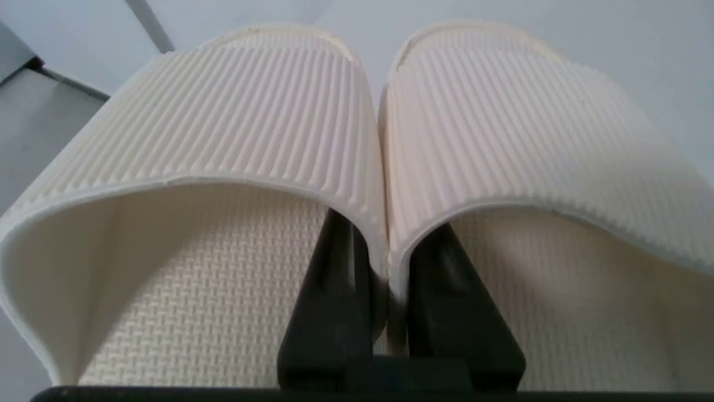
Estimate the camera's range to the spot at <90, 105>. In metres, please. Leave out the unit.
1.242

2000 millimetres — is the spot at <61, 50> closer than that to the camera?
yes

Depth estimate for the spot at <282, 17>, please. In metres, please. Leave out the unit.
0.577

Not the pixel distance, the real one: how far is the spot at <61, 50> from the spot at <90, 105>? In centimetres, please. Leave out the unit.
22.6

